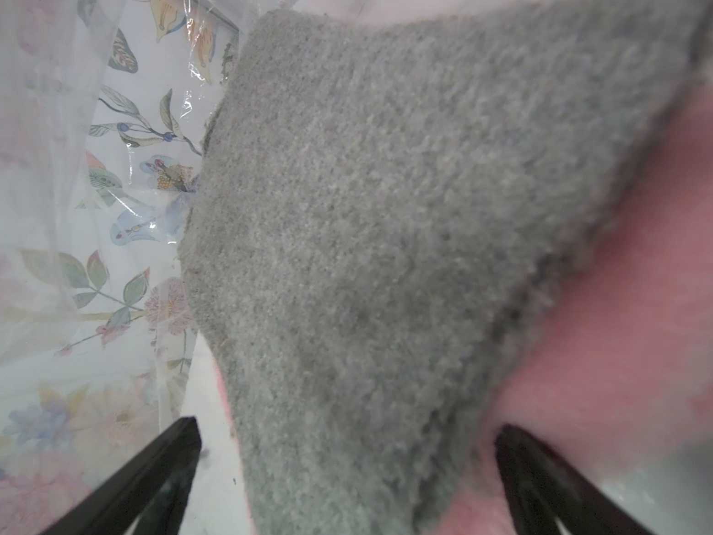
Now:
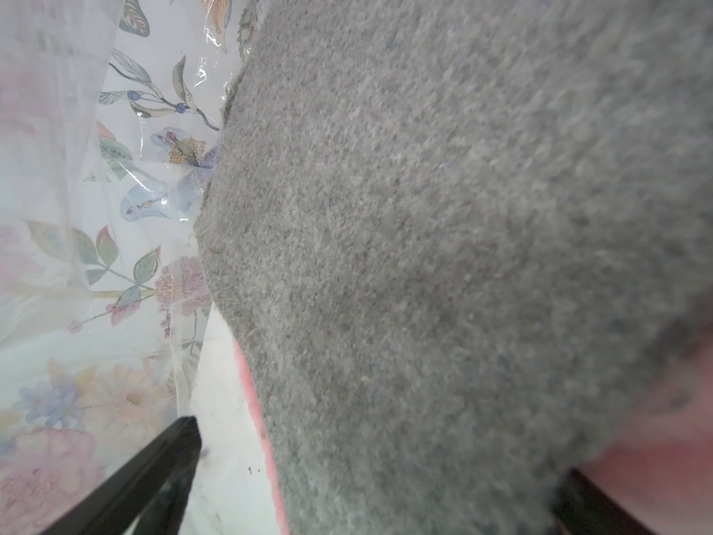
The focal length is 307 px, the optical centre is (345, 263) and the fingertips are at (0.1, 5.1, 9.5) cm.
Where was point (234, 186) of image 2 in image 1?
[210, 212]
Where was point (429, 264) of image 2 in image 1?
[351, 274]
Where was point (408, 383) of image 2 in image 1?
[337, 373]
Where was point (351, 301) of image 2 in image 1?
[298, 309]
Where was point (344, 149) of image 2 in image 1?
[296, 180]
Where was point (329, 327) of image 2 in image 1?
[282, 332]
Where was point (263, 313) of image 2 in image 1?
[233, 325]
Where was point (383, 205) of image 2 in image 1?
[321, 227]
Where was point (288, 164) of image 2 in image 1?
[253, 192]
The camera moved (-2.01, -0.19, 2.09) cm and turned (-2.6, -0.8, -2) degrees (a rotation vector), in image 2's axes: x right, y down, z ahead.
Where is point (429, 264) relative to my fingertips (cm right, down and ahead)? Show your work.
Same point in image 1: (351, 274)
Lens distortion: small
Corrected for the turn = (351, 274) rotated by (2.6, 0.8, 2) degrees = (355, 260)
Parallax in x = 355 - 429 = -74 px
Pixels from centre = 355 - 345 = 10 px
Depth = (focal length · move right - pixels from centre · move ahead) / parallax = (307 · (-2.01) - 10 · 2.09) / (-74) = (-617.07 - 20.9) / (-74) = -637.97 / (-74) = 8.6 cm
Right of the camera = (x - centre x) · depth / focal length = (429 - 345) · 8.6 / 307 = 2.4 cm
Down from the camera = (y - centre y) · depth / focal length = (264 - 263) · 8.6 / 307 = 0.0 cm
Offset = (right, down, depth) - fingertips = (2.4, 0.0, 8.6) - (0.1, 5.1, 9.5) = (2.3, -5.1, -0.9) cm
Would closing now pinch that exact spot? no
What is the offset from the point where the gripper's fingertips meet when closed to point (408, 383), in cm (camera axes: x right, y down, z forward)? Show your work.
Same point in image 1: (337, 373)
Lens distortion: small
Corrected for the turn = (337, 373) rotated by (2.6, 0.8, 2) degrees = (338, 357)
Parallax in x = 338 - 408 = -70 px
Pixels from centre = 338 - 345 = -7 px
Depth = (focal length · move right - pixels from centre · move ahead) / parallax = (307 · (-2.01) - (-7) · 2.09) / (-70) = (-617.07 - (-14.63)) / (-70) = -602.44 / (-70) = 8.6 cm
Right of the camera ≈ 1.8 cm
Down from the camera ≈ 3.1 cm
Offset = (right, down, depth) - fingertips = (1.8, 3.1, 8.6) - (0.1, 5.1, 9.5) = (1.7, -2.0, -0.9) cm
Would closing now pinch that exact spot? no
